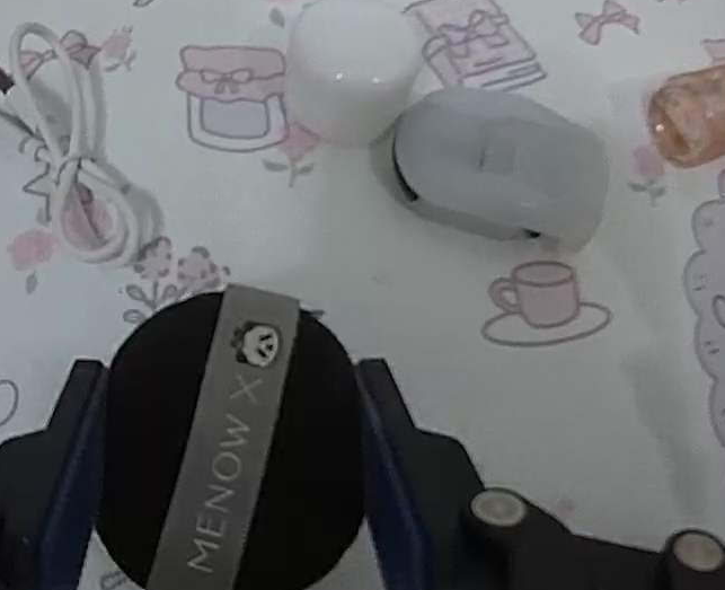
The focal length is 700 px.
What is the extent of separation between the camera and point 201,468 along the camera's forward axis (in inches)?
4.14

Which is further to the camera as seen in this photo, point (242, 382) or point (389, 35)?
point (389, 35)

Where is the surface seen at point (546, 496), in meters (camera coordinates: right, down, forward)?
(0.044, 0.047, 0.153)

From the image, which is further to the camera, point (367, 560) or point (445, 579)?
point (367, 560)

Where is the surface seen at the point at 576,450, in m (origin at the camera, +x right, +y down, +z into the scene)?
(0.052, 0.038, 0.159)

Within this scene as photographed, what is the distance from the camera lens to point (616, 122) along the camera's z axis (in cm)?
19.9

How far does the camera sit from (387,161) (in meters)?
0.180

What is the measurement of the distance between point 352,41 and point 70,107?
7.9cm

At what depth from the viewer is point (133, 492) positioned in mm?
105

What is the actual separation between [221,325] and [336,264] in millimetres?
59

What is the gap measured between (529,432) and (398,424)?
6.7 centimetres

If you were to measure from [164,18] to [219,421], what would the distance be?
5.29 inches

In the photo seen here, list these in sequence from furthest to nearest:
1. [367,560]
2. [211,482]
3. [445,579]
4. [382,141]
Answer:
[382,141] → [367,560] → [211,482] → [445,579]

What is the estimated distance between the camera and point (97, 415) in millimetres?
102

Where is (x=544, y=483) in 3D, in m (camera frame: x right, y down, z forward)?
(0.043, 0.044, 0.155)

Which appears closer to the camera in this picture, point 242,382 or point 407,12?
point 242,382

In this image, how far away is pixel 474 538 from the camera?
0.079 m

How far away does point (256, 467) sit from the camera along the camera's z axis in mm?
105

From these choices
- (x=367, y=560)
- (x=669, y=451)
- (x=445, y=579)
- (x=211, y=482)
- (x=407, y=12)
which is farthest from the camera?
(x=407, y=12)

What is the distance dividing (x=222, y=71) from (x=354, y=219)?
0.190 ft

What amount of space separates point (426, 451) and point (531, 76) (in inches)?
5.66

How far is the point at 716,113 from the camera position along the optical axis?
0.593ft

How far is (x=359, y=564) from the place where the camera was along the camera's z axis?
14.1 centimetres
